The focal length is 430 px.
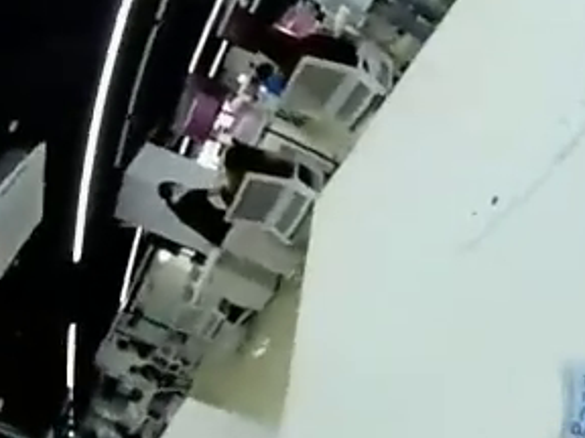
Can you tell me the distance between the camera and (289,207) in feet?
9.773

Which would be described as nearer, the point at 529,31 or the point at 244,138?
the point at 529,31

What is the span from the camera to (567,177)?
329 millimetres

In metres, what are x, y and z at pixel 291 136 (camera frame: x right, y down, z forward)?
(0.001, -0.730, 3.755)

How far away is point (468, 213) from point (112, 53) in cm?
412.4

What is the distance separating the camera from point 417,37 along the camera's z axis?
2.548m

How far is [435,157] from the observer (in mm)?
607

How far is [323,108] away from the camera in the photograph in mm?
2738

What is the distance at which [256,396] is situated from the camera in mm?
3456

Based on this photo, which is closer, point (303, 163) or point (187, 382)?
point (303, 163)

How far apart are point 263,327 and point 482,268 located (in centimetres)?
408.2

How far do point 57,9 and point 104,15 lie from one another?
2.227 ft

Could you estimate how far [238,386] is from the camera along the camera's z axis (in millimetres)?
4131

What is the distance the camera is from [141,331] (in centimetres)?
507.5

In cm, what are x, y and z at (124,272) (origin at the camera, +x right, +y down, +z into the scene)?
(-216.7, 64.6, 525.6)

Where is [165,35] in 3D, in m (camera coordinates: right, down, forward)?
(-1.547, -2.491, 5.118)

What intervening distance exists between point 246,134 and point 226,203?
0.762m

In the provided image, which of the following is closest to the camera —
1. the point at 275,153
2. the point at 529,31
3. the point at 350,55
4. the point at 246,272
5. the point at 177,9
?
the point at 529,31

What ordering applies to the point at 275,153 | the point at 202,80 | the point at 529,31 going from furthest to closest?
the point at 202,80 > the point at 275,153 > the point at 529,31

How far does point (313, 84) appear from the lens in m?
2.553

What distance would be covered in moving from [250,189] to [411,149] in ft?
7.219

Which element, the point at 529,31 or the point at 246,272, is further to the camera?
the point at 246,272

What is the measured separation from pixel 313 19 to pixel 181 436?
2851 mm
